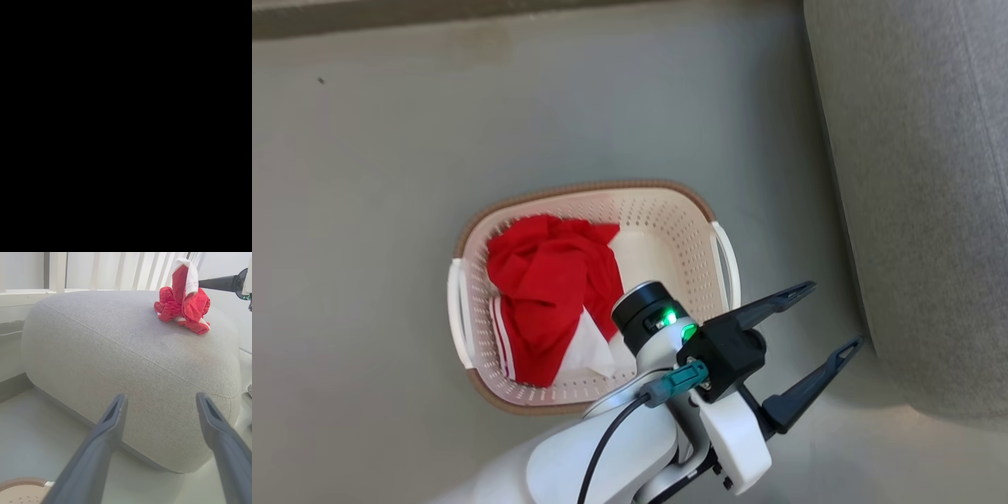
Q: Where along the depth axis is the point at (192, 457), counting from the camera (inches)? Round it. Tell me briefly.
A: 14 in from the camera.
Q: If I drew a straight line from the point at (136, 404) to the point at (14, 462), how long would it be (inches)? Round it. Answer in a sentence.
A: They're about 14 in apart.
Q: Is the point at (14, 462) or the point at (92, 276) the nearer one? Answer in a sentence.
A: That's the point at (14, 462).
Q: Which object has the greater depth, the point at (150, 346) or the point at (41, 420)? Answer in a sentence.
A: The point at (41, 420) is more distant.
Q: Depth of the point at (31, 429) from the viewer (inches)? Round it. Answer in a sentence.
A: The depth is 23 in.
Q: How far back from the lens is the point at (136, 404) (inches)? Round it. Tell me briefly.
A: About 14 in from the camera.
